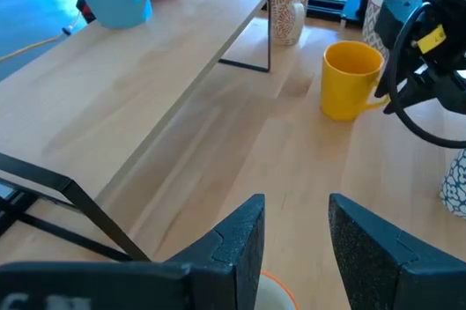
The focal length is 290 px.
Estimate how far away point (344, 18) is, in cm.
66.5
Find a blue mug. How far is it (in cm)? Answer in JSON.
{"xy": [121, 10], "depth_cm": 35.6}
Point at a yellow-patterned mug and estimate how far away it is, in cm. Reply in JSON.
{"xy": [353, 60], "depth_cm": 47.0}
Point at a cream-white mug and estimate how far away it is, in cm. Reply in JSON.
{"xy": [283, 9], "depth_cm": 54.7}
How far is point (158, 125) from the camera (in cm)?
26.5
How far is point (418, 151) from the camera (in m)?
0.436
